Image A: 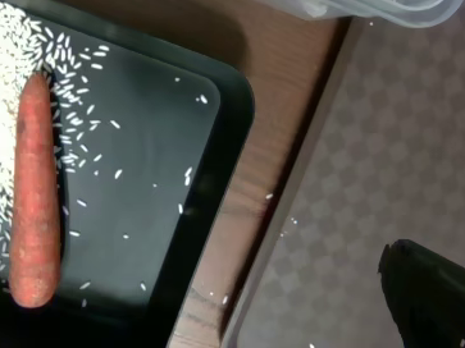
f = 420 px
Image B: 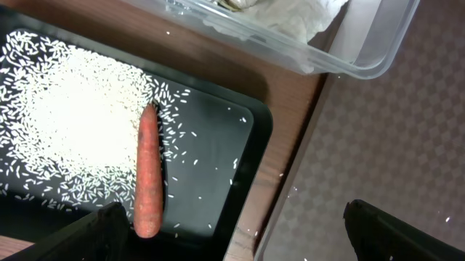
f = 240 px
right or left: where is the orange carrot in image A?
left
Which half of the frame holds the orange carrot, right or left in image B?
left
